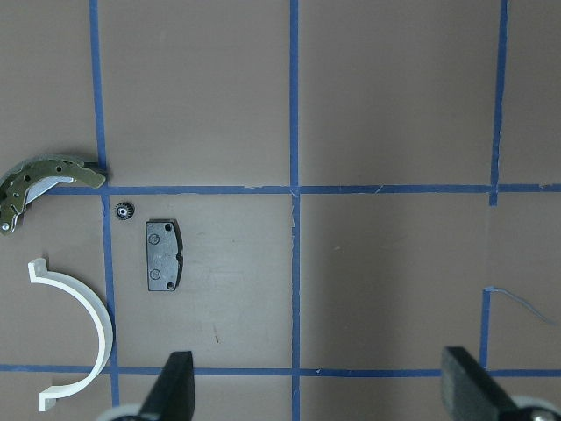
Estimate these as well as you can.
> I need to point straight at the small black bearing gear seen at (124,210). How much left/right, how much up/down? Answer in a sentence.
The horizontal and vertical correction to target the small black bearing gear seen at (124,210) is 213mm to the left and 21mm up.
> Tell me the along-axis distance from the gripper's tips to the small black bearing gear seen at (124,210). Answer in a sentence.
Measured along the approach axis, the fingertips are short of the small black bearing gear seen at (124,210) by 349mm.
